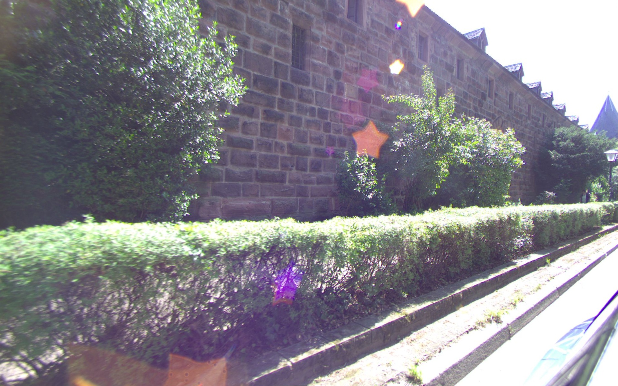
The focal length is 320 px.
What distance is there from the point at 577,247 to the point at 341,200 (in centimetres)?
569

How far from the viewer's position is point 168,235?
619 centimetres

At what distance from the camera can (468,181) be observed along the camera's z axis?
17.3 metres

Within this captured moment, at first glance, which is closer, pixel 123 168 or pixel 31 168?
pixel 31 168

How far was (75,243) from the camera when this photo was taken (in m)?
5.95

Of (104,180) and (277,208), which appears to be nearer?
(104,180)

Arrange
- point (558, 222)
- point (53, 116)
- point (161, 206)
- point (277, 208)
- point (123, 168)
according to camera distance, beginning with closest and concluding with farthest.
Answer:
point (53, 116)
point (123, 168)
point (161, 206)
point (558, 222)
point (277, 208)

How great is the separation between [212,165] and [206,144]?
41 centimetres

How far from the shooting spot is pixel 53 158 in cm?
444

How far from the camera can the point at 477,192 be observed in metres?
14.0

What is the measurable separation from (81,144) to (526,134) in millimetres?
27514

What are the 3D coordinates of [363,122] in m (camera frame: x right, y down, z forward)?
(1.85, -2.02, 10.06)

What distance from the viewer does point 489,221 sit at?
478 cm

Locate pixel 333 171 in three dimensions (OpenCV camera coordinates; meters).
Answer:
(0.95, -0.57, 10.42)

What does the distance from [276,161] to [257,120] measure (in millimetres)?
1199

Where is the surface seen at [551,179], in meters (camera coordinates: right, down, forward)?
(19.71, -0.79, 25.51)

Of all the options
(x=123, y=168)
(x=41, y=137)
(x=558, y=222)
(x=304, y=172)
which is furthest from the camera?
(x=304, y=172)

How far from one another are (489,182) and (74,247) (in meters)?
14.7

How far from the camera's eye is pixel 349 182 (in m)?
8.82

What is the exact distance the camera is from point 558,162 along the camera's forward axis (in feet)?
78.3

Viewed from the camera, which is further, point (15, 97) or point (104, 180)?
point (104, 180)

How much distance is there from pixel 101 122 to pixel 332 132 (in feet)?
21.8

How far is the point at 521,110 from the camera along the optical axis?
75.1 ft
